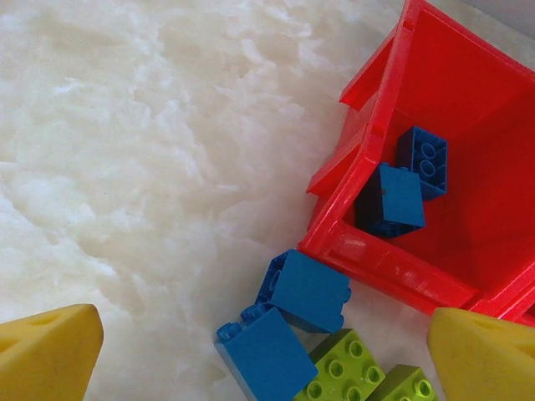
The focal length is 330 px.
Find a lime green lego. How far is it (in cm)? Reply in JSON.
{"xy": [349, 373], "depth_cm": 17.5}
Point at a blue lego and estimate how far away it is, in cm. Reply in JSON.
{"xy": [309, 291], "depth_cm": 17.3}
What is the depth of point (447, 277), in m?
0.187
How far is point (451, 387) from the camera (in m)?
0.084
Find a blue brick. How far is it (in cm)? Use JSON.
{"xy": [420, 152], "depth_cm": 24.4}
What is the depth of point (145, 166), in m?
0.202
